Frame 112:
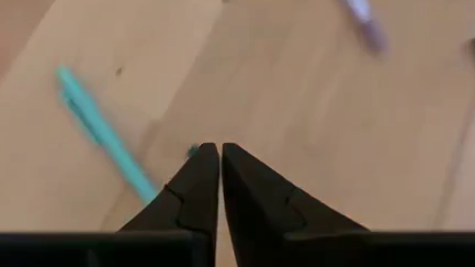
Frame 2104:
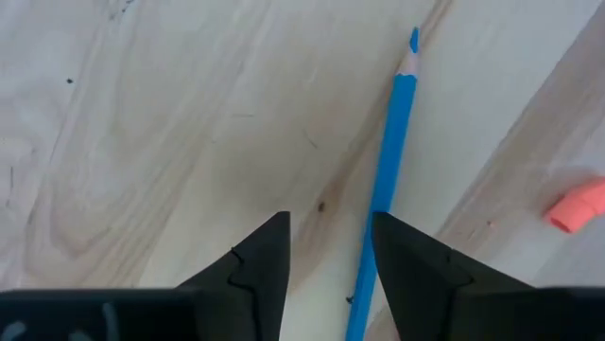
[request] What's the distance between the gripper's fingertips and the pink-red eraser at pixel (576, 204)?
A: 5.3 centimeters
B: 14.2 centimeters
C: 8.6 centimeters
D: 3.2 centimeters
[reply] C
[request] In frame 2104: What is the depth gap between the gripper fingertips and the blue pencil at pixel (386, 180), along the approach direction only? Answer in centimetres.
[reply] 0.6 centimeters
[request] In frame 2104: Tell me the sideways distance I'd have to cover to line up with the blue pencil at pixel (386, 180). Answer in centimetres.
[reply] 1.9 centimeters right
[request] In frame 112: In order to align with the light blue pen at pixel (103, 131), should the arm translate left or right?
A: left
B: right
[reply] A
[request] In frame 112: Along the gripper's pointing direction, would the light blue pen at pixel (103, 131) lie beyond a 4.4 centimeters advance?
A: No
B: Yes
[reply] B
